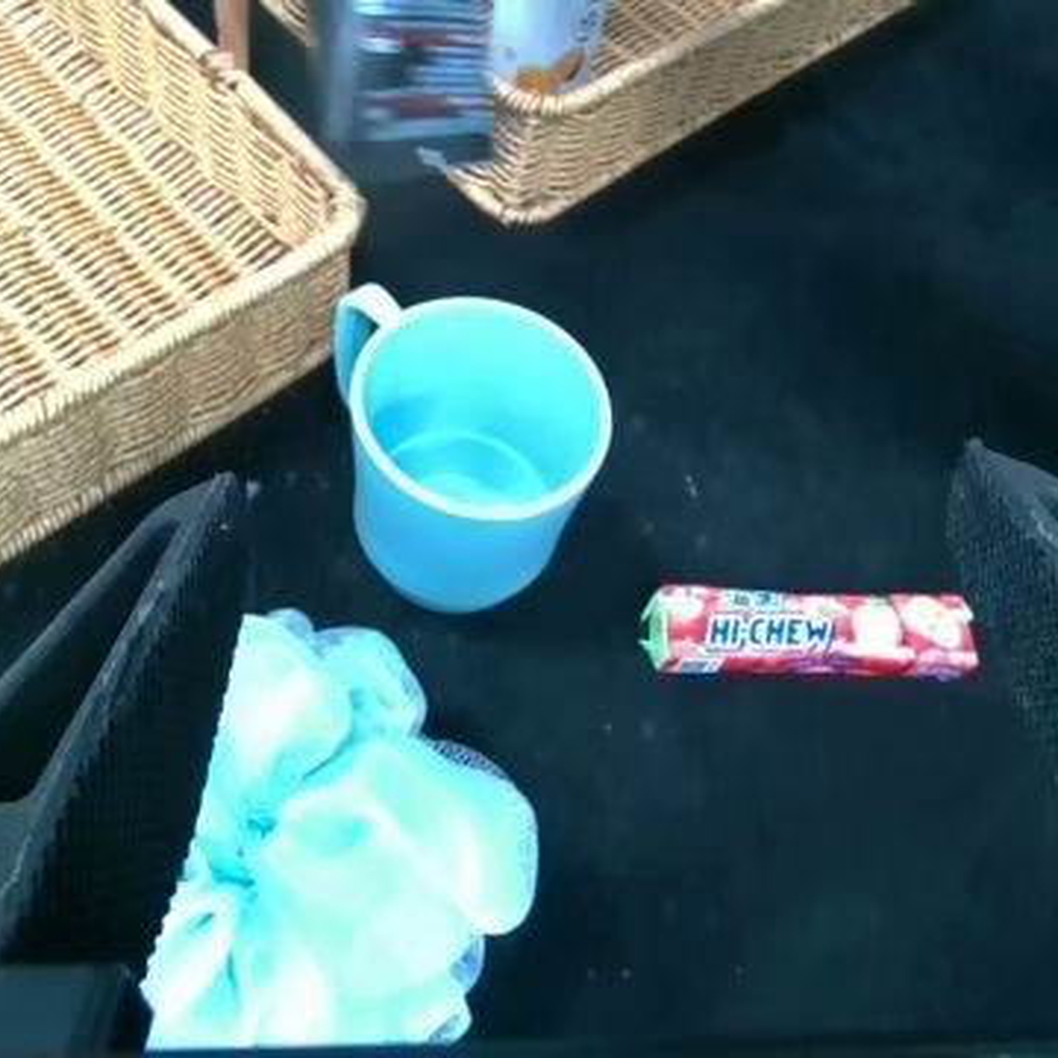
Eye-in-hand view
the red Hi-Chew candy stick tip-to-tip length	12.8 cm
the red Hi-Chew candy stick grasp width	2.9 cm
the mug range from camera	32.9 cm
